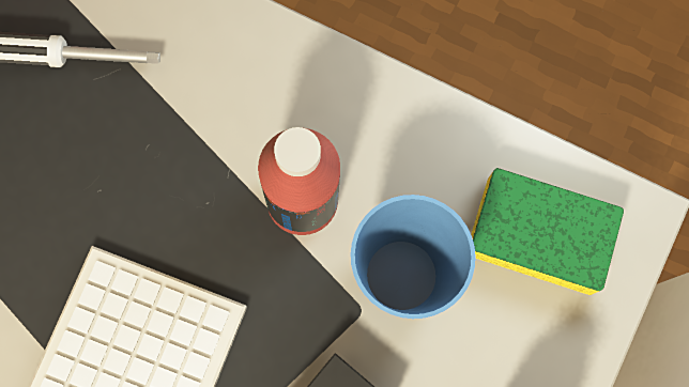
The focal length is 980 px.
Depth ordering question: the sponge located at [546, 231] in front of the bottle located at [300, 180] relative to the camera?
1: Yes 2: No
2
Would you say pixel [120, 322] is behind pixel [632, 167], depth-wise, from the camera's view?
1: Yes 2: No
2
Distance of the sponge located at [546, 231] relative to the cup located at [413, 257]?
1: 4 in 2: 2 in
1
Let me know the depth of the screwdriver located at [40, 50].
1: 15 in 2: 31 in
2
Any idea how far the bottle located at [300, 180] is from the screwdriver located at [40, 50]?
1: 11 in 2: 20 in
1
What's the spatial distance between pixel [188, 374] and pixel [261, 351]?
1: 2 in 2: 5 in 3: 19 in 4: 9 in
1
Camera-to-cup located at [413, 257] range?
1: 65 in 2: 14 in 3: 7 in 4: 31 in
4
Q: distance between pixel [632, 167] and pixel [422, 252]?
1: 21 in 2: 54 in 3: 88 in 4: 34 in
4
